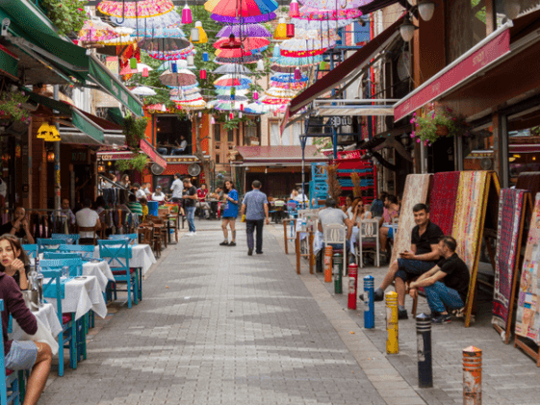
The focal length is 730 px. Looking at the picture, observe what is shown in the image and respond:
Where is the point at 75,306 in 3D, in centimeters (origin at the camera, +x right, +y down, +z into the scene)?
(-188, 101, 701)

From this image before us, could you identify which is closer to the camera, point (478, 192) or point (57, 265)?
point (57, 265)

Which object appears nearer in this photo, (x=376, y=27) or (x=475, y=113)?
(x=475, y=113)

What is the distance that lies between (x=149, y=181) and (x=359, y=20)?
2977 centimetres

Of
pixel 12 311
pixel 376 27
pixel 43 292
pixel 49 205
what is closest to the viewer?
pixel 12 311

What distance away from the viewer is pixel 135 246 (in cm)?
1124

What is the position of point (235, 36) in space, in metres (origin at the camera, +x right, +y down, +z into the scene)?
(-0.93, -4.46, 19.41)

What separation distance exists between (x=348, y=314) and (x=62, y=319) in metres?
4.56

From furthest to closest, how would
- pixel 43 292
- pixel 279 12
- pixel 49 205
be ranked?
pixel 279 12
pixel 49 205
pixel 43 292

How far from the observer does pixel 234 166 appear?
48.0 meters

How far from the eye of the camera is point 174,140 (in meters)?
50.4

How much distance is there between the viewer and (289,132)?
5059 cm

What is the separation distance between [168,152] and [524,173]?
40.0m

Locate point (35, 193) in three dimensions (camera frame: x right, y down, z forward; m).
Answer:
(-6.36, -0.23, 19.45)

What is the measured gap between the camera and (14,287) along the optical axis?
5046mm

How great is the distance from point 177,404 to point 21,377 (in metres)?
1.26

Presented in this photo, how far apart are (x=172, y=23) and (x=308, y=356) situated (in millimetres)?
10912

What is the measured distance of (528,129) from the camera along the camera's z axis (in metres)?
10.5

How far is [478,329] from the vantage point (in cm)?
907

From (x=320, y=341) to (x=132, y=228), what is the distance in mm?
14961

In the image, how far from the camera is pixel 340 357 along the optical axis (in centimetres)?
775

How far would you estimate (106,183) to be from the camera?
30.7 m

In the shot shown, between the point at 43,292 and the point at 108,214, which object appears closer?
the point at 43,292
